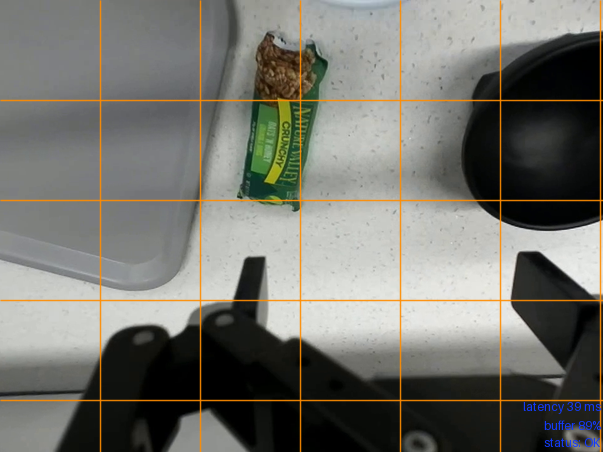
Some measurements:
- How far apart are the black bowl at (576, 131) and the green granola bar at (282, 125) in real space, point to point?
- 196 millimetres
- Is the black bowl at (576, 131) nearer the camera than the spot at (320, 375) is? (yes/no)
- no
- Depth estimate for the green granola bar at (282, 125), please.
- 303 millimetres
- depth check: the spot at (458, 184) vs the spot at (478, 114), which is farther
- the spot at (458, 184)
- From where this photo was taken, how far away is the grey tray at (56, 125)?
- 339 millimetres
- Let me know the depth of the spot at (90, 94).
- 321 millimetres
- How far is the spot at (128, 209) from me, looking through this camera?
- 384 millimetres
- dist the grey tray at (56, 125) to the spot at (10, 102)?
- 33 millimetres
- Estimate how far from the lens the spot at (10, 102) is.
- 329 millimetres
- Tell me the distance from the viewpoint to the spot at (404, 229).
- 381 millimetres
